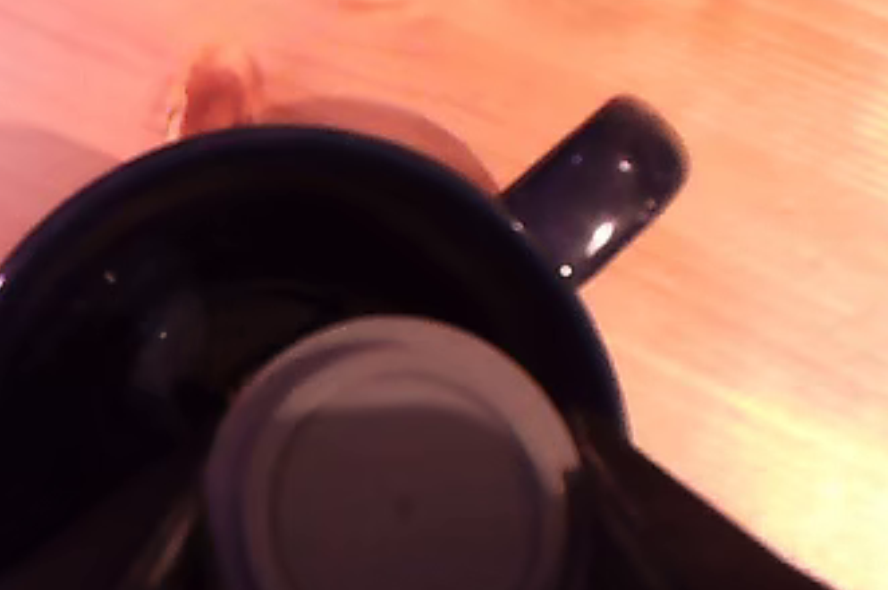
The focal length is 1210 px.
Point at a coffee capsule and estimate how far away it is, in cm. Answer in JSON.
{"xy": [393, 535], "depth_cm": 10.3}
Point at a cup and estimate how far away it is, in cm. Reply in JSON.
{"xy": [20, 304], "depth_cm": 14.2}
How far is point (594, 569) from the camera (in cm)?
10.8
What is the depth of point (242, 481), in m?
0.106
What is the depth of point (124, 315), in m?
0.163
